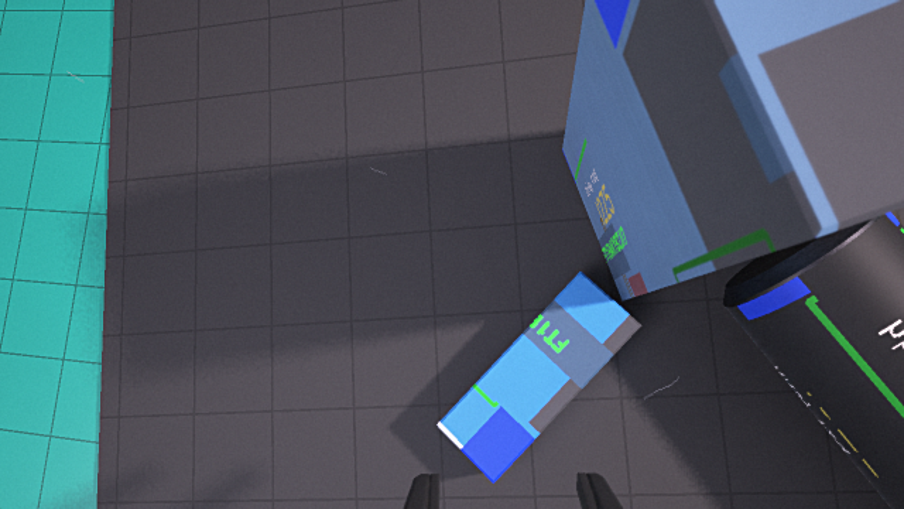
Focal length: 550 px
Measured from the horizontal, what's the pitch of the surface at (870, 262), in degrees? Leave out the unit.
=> 6
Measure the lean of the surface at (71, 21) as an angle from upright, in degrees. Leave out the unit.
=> 90
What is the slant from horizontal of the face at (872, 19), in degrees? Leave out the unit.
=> 0
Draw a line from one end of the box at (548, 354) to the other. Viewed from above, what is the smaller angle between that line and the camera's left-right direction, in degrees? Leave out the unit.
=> 46
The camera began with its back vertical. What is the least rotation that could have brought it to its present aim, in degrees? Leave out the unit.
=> 79
